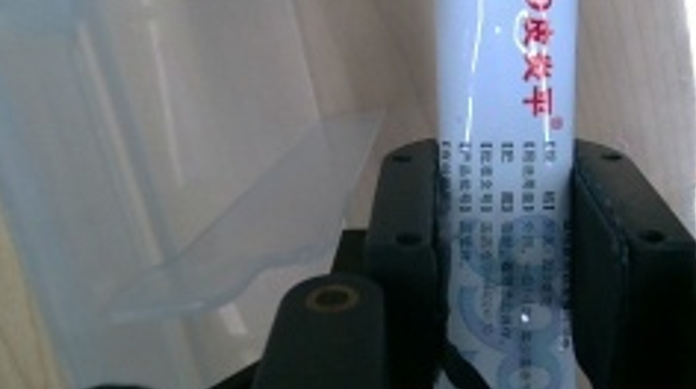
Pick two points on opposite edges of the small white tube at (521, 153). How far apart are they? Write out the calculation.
Physical span ≈ 1.8 cm
Edges: (440, 153), (570, 153)
Span in the image = 570 - 440 = 130 px
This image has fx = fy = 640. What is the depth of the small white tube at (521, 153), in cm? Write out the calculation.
Distance = focal length * physical span / span in the image = 640 * 1.8 / 130 = 8.9 cm
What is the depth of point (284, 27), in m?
0.15
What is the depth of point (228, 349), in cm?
16.8
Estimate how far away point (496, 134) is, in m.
0.09
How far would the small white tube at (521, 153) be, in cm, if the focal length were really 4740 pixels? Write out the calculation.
Distance = focal length * physical span / span in the image = 4740 * 1.8 / 130 = 65.6 cm
